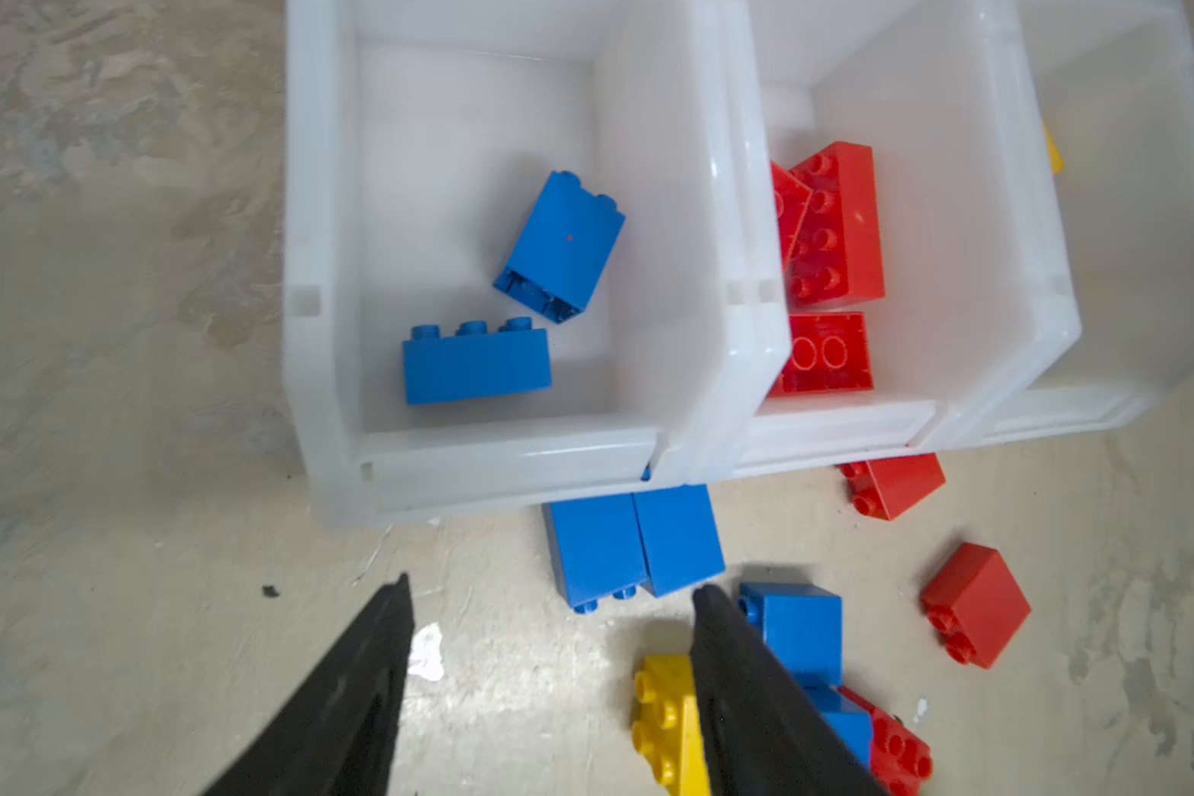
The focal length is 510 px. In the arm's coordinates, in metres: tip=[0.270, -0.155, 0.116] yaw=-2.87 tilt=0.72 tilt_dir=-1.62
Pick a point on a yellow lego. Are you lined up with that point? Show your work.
Yellow lego: pixel (668, 727)
Where the gripper would land if lowered straight down: (478, 530)
Error right in the picture ≈ 0.063 m
Error up in the picture ≈ -0.059 m
Picture right, in the arm's axes = (cos(yaw), sin(yaw)) = (cos(-2.87), sin(-2.87)) = (-0.963, -0.268)
Picture up, in the arm's axes = (-sin(yaw), cos(yaw)) = (0.268, -0.963)
Move = error right * picture right + error up * picture up = 0.063 * (-0.963, -0.268) + (-0.059) * (0.268, -0.963) = (-0.076, 0.040) m
New position = tip + move = (0.270, -0.155) + (-0.076, 0.040) = (0.194, -0.115) m
Length of the move = sqrt((-0.076)^2 + 0.040^2) = 0.086 m
Lined up (within 0.02 m)? 0.086 >= 0.02, so no
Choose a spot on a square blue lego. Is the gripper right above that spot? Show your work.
Square blue lego: pixel (673, 514)
Where the gripper would land if lowered straight down: (478, 530)
Error right in the picture ≈ 0.073 m
Error up in the picture ≈ 0.004 m
Picture right, in the arm's axes = (cos(yaw), sin(yaw)) = (cos(-2.87), sin(-2.87)) = (-0.963, -0.268)
Picture up, in the arm's axes = (-sin(yaw), cos(yaw)) = (0.268, -0.963)
Move = error right * picture right + error up * picture up = 0.073 * (-0.963, -0.268) + 0.004 * (0.268, -0.963) = (-0.069, -0.023) m
New position = tip + move = (0.270, -0.155) + (-0.069, -0.023) = (0.201, -0.178) m
Length of the move = sqrt((-0.069)^2 + (-0.023)^2) = 0.073 m
Lined up (within 0.02 m)? 0.073 >= 0.02, so no
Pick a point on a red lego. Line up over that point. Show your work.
Red lego: pixel (973, 600)
Where the gripper would land if lowered straight down: (478, 530)
Error right in the picture ≈ 0.221 m
Error up in the picture ≈ -0.037 m
Picture right, in the arm's axes = (cos(yaw), sin(yaw)) = (cos(-2.87), sin(-2.87)) = (-0.963, -0.268)
Picture up, in the arm's axes = (-sin(yaw), cos(yaw)) = (0.268, -0.963)
Move = error right * picture right + error up * picture up = 0.221 * (-0.963, -0.268) + (-0.037) * (0.268, -0.963) = (-0.223, -0.024) m
New position = tip + move = (0.270, -0.155) + (-0.223, -0.024) = (0.047, -0.179) m
Length of the move = sqrt((-0.223)^2 + (-0.024)^2) = 0.224 m
Lined up before the move (within 0.02 m)? 0.224 >= 0.02, so no
